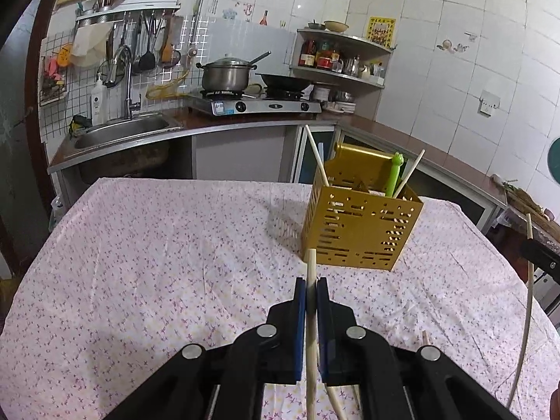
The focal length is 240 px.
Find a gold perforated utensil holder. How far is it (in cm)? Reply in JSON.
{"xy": [352, 229], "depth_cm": 33.1}
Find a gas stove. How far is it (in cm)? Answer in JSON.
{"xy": [214, 104], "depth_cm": 87.1}
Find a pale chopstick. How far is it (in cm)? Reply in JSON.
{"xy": [417, 160], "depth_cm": 36.2}
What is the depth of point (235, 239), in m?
0.36
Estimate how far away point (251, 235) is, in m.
0.38
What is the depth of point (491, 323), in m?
0.31
